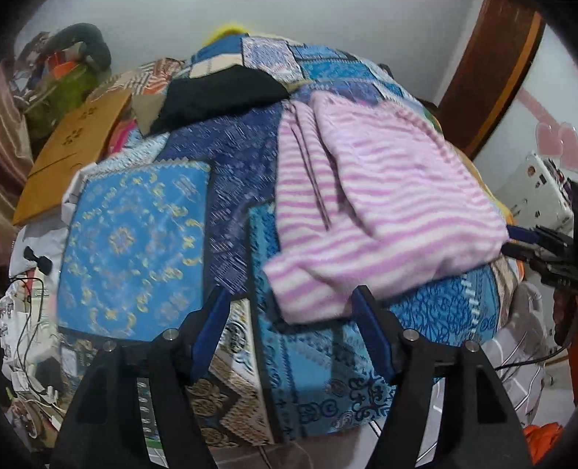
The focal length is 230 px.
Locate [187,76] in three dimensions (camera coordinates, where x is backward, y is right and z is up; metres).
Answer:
(-0.502, -0.305, 0.473)

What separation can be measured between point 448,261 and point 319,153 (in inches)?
6.18

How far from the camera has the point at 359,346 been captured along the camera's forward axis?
0.139 meters

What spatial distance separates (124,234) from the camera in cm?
19.4

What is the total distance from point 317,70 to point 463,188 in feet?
1.845

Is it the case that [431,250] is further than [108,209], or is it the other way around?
[108,209]

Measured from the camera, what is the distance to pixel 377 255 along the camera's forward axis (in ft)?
0.452

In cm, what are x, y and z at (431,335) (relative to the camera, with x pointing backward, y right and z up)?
(-13.8, 11.2, -7.9)

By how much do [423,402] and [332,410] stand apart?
0.334ft

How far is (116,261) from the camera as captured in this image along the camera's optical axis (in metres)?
0.180

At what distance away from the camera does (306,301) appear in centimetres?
13.7

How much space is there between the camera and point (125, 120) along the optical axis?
0.504 meters

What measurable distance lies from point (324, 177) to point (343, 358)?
0.152 metres

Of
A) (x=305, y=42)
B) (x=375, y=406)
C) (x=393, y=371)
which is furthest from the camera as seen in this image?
(x=305, y=42)

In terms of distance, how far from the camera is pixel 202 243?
218 millimetres

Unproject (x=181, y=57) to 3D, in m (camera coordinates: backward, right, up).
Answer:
(-1.009, -0.709, 1.166)

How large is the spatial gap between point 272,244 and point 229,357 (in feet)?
0.346

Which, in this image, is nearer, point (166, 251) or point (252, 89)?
point (166, 251)

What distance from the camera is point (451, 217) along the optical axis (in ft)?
0.494

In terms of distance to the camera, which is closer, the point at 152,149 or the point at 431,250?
the point at 431,250

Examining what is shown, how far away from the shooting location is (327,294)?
0.137 m

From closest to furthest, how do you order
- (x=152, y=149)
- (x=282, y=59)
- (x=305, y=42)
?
(x=152, y=149), (x=282, y=59), (x=305, y=42)

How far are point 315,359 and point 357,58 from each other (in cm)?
88.7
